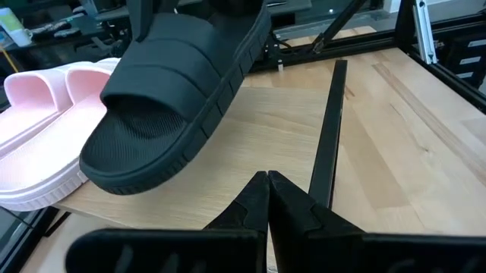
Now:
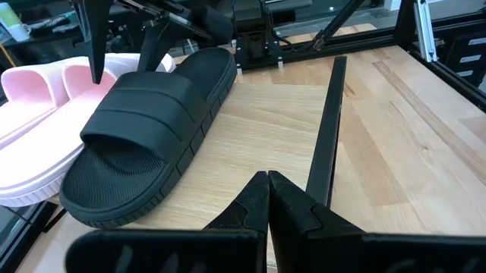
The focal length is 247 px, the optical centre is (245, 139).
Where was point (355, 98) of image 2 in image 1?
[355, 101]
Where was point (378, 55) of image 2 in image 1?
[378, 58]
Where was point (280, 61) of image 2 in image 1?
[280, 64]
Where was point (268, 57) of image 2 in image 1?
[268, 60]
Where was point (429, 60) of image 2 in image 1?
[429, 62]
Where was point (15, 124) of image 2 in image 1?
[18, 129]
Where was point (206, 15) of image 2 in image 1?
moved
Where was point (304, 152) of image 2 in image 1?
[306, 156]
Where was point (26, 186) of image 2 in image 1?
[29, 191]
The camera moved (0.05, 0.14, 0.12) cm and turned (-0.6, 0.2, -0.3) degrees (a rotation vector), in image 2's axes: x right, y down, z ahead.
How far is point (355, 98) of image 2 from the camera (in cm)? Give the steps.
In image 1: (355, 101)
Lens distortion: small
Corrected for the turn = (355, 101) rotated by (0.6, -0.2, 0.3) degrees = (354, 99)
Parallax in x = 354 - 355 = -1 px, too small to triangulate
Depth ≈ 48.0 cm
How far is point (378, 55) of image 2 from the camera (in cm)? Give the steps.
In image 1: (378, 58)
Lens distortion: small
Corrected for the turn = (378, 58) rotated by (0.6, -0.2, 0.3) degrees = (378, 56)
Parallax in y = 56 - 55 = 1 px, too small to triangulate
Depth ≈ 59.0 cm
